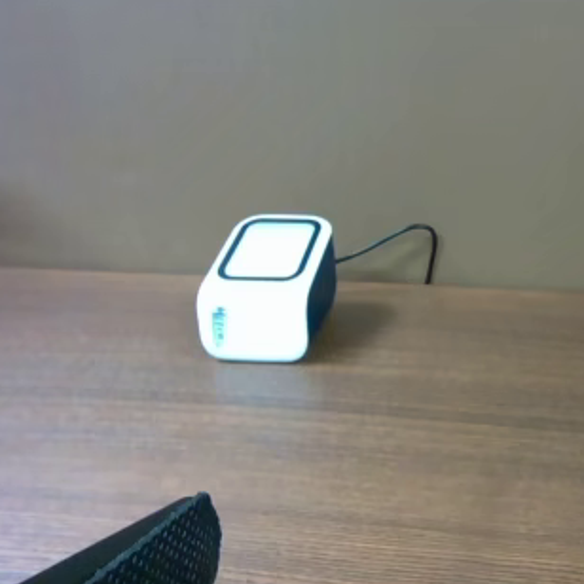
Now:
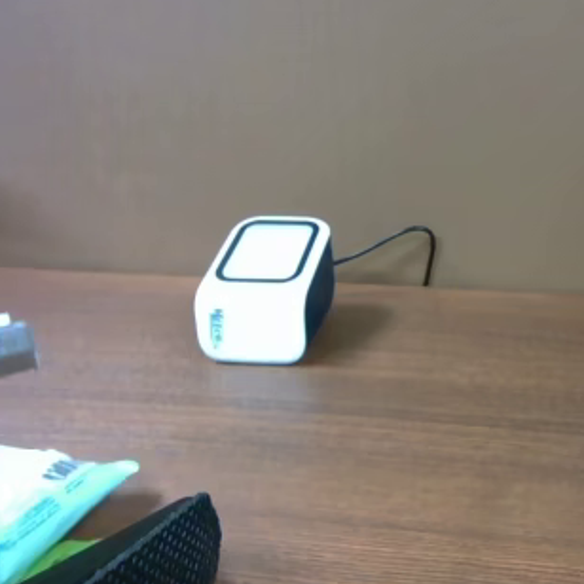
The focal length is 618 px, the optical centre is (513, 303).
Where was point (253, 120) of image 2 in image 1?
[254, 118]
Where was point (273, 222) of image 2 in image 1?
[275, 221]
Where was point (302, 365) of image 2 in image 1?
[304, 363]
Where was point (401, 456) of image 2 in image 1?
[403, 453]
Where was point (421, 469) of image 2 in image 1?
[424, 467]
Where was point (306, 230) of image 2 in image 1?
[308, 228]
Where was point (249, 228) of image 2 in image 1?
[251, 226]
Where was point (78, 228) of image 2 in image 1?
[80, 227]
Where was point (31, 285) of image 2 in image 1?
[33, 284]
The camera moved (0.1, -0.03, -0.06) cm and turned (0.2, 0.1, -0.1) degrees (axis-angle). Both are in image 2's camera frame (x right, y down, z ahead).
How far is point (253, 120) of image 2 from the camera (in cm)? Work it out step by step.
Match in image 1: (254, 118)
Lens distortion: small
With the camera's turn undone = (254, 118) rotated by (-0.2, -0.1, 0.1) degrees = (253, 120)
Disparity in x = 253 − 253 = 0 px, too small to triangulate
Depth by eye ≈ 58.4 cm
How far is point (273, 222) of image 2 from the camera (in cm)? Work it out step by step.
Match in image 1: (275, 221)
Lens distortion: small
With the camera's turn undone = (275, 221) rotated by (-0.2, -0.1, 0.1) degrees = (274, 223)
Disparity in x = 274 − 273 = 1 px, too small to triangulate
Depth by eye ≈ 54.1 cm
